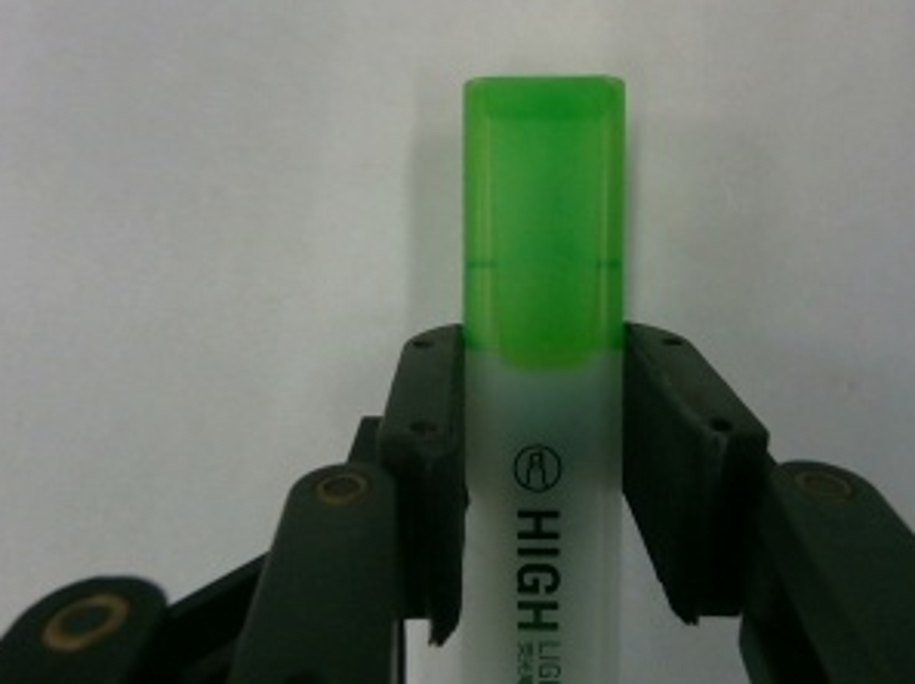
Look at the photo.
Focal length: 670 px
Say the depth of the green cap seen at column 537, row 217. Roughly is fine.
About 9cm
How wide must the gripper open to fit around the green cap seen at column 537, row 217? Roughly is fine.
About 2cm
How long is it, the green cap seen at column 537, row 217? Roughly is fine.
About 4cm
